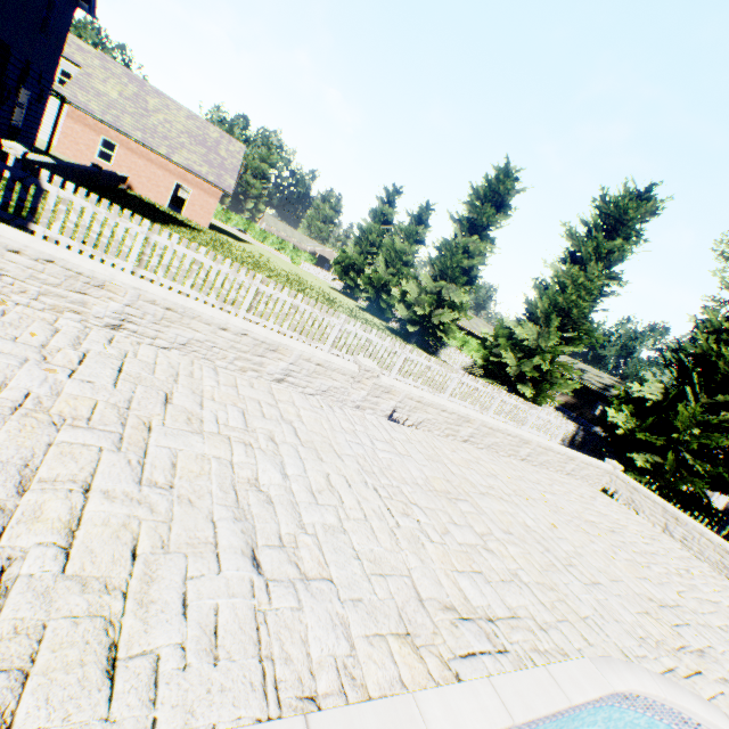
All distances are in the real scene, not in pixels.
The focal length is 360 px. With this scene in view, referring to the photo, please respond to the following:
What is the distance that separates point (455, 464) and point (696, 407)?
35.6 feet

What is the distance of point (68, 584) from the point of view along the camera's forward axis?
6.84ft

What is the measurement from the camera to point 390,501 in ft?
15.5

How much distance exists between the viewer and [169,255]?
7938mm

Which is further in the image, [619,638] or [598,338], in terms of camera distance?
[598,338]

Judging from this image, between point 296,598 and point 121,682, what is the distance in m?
1.18

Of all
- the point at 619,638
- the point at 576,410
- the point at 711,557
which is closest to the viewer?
the point at 619,638

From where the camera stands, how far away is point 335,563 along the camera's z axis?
3.27 m

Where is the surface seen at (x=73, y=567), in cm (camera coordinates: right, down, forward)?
(-174, 121, 218)

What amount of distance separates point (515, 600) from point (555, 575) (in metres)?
1.46

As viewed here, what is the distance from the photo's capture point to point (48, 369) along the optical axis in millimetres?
3703

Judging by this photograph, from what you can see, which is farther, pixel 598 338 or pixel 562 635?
pixel 598 338

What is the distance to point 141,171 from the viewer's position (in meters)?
26.8

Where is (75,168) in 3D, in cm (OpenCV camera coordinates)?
(-1159, -789, 1463)

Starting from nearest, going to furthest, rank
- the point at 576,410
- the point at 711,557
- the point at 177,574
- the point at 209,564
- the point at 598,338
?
the point at 177,574, the point at 209,564, the point at 711,557, the point at 598,338, the point at 576,410

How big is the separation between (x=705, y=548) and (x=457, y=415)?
8649mm

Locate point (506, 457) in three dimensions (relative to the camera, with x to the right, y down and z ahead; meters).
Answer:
(3.86, 2.53, 9.92)

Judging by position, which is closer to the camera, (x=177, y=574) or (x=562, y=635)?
(x=177, y=574)

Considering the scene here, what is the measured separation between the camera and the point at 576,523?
7.80m

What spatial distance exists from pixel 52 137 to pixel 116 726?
27.5 m

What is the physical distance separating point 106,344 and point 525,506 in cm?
759

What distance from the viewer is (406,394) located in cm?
763

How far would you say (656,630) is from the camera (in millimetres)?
5176
